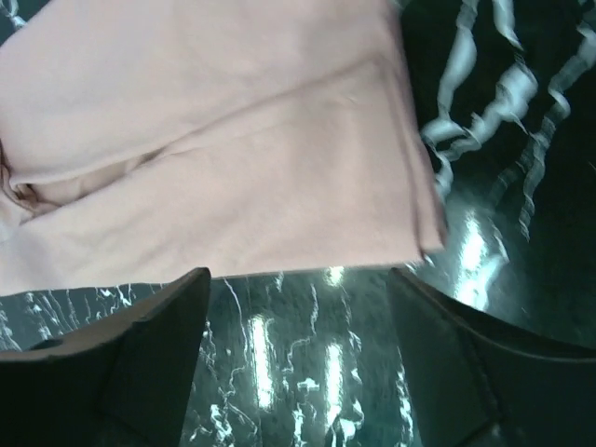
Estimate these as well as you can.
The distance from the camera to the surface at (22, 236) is 38.9 cm.
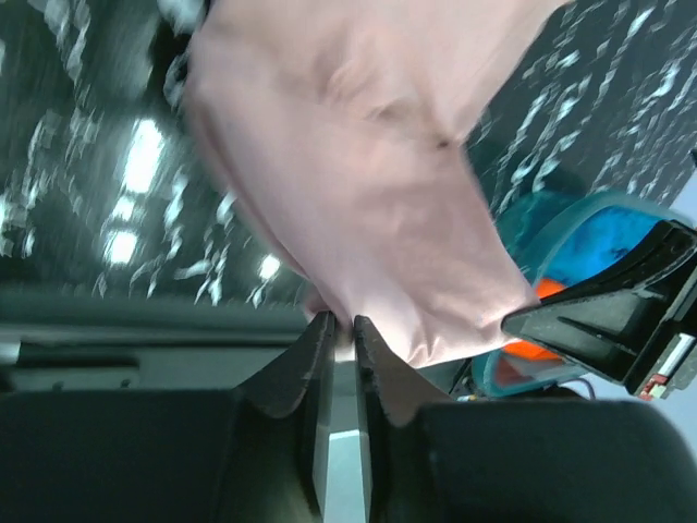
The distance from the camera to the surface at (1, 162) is 20.8 cm.
